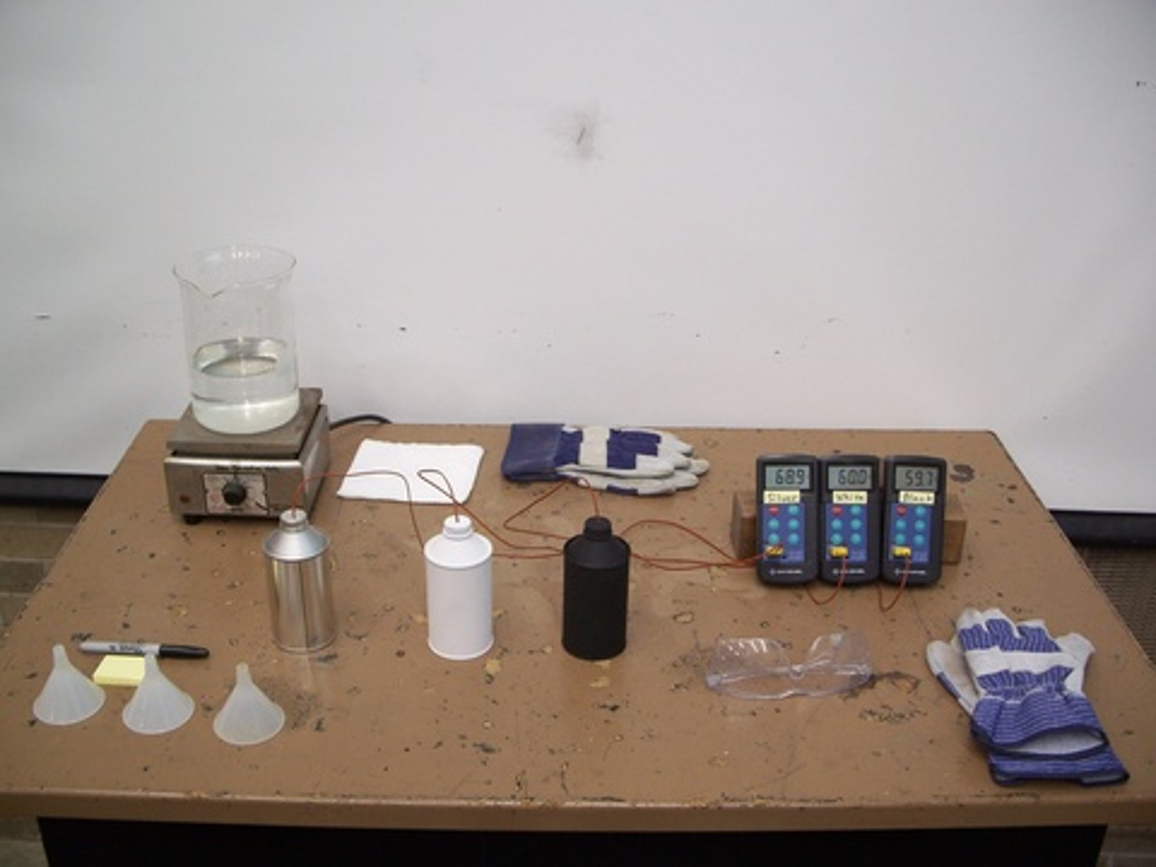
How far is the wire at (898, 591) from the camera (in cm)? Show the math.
Endpoints: (909, 559), (881, 612)
Real size ≈ 6.7 cm
Size in the image = √((909 − 881)² + (612 − 559)²) = 60 px
Focal length ≈ 1230 px
Distance from the camera = focal length × real size / size in the image = 1230 × 6.7 / 60 = 137.3 cm
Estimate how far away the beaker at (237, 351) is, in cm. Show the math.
Endpoints: (236, 246), (240, 435)
Real size ≈ 22.4 cm
Size in the image = √((240 − 236)² + (435 − 246)²) = 189 px
Distance from the camera = focal length × real size / size in the image = 1230 × 22.4 / 189 = 145.8 cm
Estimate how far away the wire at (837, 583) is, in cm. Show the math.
Endpoints: (807, 597), (847, 562)
Real size ≈ 5.9 cm
Size in the image = √((847 − 807)² + (597 − 562)²) = 53 px
Distance from the camera = focal length × real size / size in the image = 1230 × 5.9 / 53 = 136.9 cm
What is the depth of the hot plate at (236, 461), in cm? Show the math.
Endpoints: (163, 461), (328, 461)
Real size ≈ 20.4 cm
Size in the image = 328 − 163 = 165 px
Distance from the camera = focal length × real size / size in the image = 1230 × 20.4 / 165 = 152.1 cm
